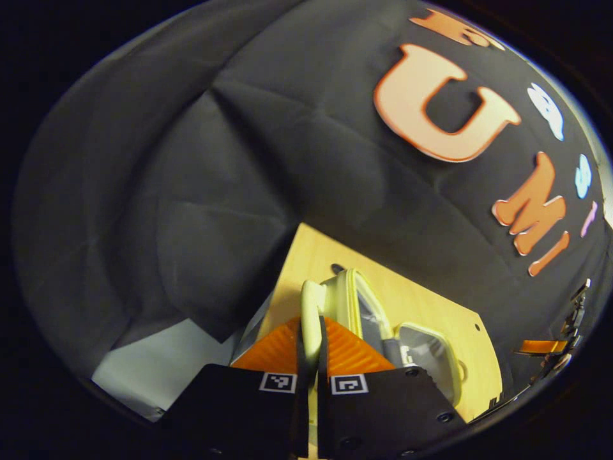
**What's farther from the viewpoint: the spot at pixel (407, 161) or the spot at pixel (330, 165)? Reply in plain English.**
The spot at pixel (330, 165), by depth.

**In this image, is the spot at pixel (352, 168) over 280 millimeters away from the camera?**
yes

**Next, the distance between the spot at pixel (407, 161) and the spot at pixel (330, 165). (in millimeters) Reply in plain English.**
Estimated: 190 millimeters.

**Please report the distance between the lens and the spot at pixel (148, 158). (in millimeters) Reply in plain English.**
Estimated at 355 millimeters.

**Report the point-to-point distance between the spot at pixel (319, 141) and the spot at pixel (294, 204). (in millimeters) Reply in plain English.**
My estimate is 234 millimeters.

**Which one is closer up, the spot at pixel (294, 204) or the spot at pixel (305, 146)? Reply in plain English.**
The spot at pixel (305, 146) is nearer the lens.

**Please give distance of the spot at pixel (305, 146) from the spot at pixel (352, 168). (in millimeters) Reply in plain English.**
Around 130 millimeters.

